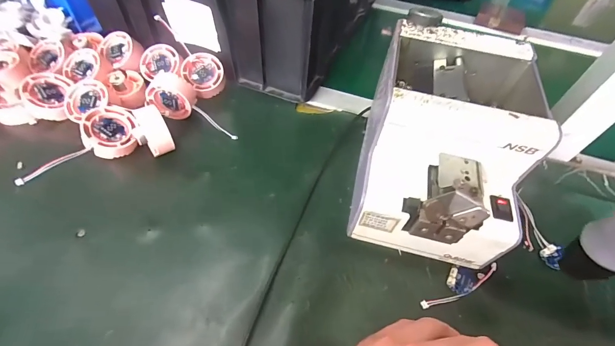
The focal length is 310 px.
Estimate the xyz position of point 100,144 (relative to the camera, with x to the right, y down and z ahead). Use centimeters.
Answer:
(-22.2, -3.1, 33.4)

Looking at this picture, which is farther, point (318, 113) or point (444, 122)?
point (318, 113)

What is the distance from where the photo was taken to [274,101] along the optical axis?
0.43m

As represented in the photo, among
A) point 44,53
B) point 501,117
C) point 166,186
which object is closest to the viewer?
point 501,117

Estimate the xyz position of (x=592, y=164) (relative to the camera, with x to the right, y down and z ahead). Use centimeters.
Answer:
(34.8, -1.0, 38.0)

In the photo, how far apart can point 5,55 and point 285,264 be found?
1.384 ft

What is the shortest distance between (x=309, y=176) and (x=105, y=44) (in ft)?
1.15

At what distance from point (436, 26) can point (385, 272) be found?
0.768 feet

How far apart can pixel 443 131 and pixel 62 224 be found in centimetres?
36.2

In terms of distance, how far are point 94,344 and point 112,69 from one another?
1.112ft

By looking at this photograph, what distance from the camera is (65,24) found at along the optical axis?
1.452ft

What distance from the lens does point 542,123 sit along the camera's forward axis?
0.22 m

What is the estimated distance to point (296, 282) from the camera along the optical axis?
275 mm

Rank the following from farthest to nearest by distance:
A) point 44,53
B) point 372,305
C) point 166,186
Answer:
point 44,53 → point 166,186 → point 372,305

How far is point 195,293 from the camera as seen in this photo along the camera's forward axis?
0.934 feet

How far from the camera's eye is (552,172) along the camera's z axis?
37.0 centimetres

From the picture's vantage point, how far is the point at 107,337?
0.25m

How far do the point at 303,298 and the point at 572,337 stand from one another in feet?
0.82

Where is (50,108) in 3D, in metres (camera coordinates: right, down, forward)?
(-0.301, -0.075, 0.363)

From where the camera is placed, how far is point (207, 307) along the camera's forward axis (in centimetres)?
27.0

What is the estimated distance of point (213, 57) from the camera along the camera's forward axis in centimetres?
42.0

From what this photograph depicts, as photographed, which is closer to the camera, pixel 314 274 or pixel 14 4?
pixel 314 274

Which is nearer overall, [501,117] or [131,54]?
[501,117]
